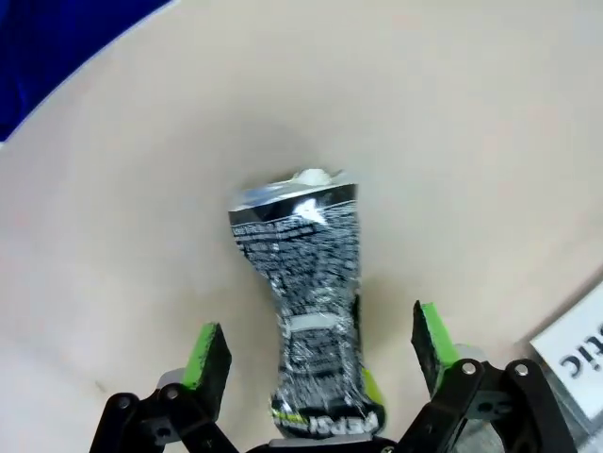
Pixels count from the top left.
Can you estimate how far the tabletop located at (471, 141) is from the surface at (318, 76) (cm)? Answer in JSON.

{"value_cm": 9}

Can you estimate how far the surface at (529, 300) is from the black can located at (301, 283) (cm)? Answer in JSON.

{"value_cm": 16}

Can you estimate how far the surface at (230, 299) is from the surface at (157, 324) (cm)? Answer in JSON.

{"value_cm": 4}

